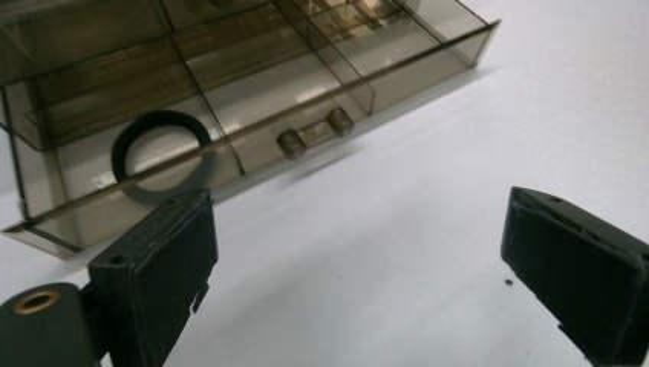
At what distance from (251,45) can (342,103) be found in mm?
88

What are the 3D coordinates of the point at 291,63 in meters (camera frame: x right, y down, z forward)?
(-0.020, -0.071, 0.196)

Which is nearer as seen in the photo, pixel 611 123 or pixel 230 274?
pixel 230 274

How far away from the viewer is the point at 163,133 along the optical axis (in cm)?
16.8

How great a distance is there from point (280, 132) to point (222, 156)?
2.6cm

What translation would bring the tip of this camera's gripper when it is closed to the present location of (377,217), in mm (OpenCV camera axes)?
(14, 8, 33)

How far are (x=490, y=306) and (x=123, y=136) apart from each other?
179 millimetres

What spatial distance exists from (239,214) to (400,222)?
0.071 m

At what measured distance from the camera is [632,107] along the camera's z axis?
0.182 metres

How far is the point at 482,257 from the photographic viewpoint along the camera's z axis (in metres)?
0.138

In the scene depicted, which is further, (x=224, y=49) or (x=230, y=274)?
(x=224, y=49)

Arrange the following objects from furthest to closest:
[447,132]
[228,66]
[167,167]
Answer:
1. [228,66]
2. [447,132]
3. [167,167]

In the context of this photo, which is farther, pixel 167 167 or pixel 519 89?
pixel 519 89

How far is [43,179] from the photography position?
5.36 inches

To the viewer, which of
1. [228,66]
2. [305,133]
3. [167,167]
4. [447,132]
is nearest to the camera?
[167,167]

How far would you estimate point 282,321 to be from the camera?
12.4cm

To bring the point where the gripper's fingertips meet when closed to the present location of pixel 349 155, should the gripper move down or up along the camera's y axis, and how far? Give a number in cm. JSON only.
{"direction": "up", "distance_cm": 2.2}

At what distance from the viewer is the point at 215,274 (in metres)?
0.133

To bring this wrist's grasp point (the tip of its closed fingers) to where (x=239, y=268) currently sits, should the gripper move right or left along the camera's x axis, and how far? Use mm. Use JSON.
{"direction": "left", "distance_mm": 44}

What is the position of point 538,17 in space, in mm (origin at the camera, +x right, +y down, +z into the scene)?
(146, -114, 225)

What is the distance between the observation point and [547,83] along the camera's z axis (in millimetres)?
192

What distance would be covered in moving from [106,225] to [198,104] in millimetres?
79

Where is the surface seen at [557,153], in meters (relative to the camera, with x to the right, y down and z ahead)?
(0.117, -0.015, 0.166)

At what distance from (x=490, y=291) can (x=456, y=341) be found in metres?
0.025

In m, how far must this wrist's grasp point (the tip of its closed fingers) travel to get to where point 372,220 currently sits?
0.036

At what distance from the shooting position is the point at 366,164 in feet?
0.529

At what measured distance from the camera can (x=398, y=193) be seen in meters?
0.153
